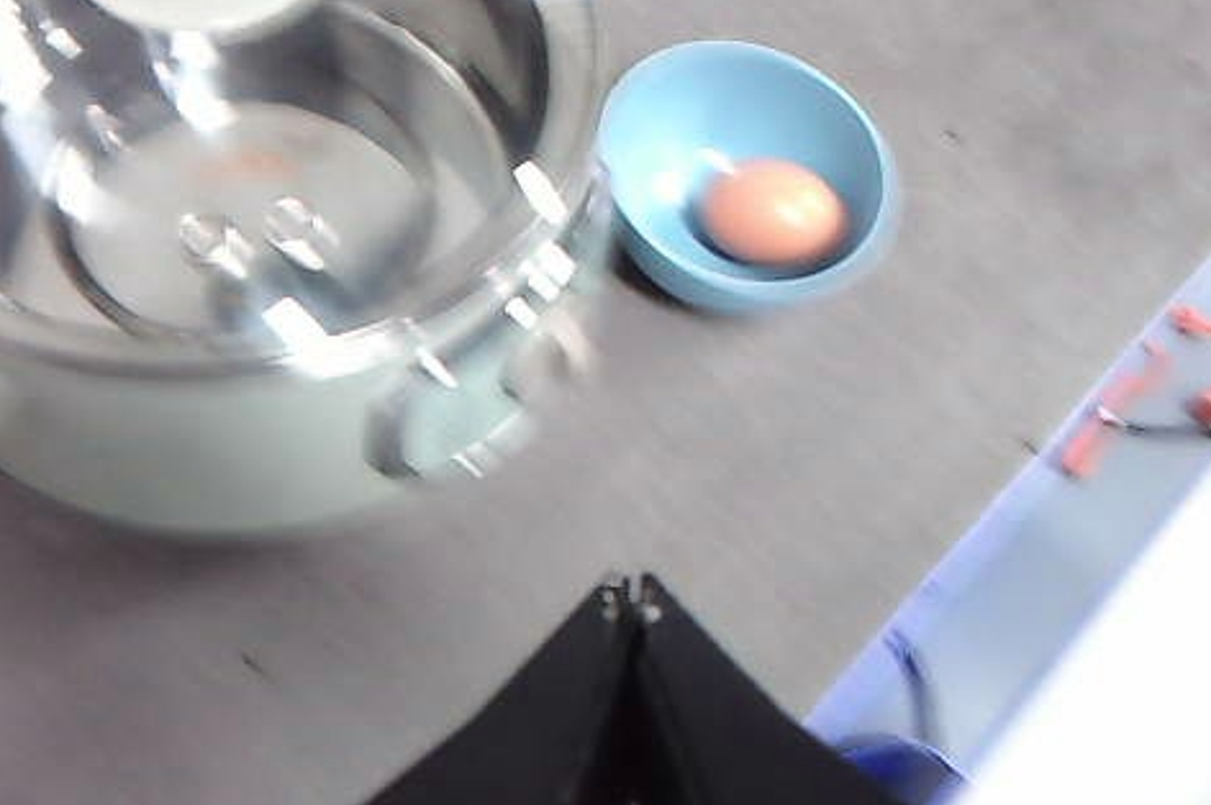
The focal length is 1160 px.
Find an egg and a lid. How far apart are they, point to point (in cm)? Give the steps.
Egg: pixel (770, 216), depth ≈ 47.4 cm
Lid: pixel (178, 47), depth ≈ 32.8 cm
Gap in the image plane ≈ 18.6 cm
Depth gap = 47.4 - 32.8 = 14.6 cm
Total distance = √(gap in the image plane² + depth gap²) = √(18.6² + 14.6²) = 23.6 cm
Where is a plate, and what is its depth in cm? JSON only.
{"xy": [676, 147], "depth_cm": 50.0}
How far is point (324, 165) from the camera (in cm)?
47.7
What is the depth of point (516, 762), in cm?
8.9
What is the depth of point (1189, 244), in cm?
54.3
